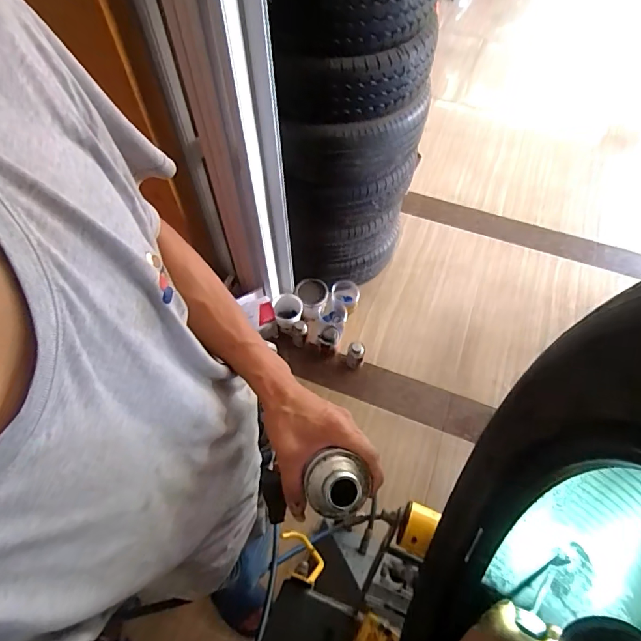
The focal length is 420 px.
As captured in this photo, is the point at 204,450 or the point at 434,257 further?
the point at 434,257

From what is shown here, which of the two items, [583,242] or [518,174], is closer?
[583,242]

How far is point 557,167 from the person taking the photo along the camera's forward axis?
2072 millimetres

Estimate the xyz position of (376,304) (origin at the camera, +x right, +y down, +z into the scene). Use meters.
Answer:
(0.234, -0.066, 1.753)

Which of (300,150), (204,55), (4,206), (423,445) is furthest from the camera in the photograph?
(423,445)

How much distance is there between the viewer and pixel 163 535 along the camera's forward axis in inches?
14.43

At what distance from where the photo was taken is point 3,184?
0.643 feet

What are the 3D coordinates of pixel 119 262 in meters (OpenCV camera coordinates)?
(-0.126, -0.036, 0.265)

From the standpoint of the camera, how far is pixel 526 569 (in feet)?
1.632

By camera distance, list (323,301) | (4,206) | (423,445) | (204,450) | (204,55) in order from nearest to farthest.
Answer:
(4,206), (204,450), (204,55), (423,445), (323,301)

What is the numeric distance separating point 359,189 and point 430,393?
764 mm

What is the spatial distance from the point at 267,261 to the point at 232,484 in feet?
3.401

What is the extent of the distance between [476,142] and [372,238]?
48.48 inches

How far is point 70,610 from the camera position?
262 mm

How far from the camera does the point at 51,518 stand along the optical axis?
0.740ft

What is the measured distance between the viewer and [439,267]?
1880mm

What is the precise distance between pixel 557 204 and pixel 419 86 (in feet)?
4.039

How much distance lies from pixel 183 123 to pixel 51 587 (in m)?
1.100

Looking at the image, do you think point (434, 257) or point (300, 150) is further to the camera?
point (434, 257)

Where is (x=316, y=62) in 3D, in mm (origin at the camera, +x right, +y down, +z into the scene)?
(-10, -606, 990)

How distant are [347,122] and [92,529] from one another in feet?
3.565

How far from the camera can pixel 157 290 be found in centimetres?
29.9

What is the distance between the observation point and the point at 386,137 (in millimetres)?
1169
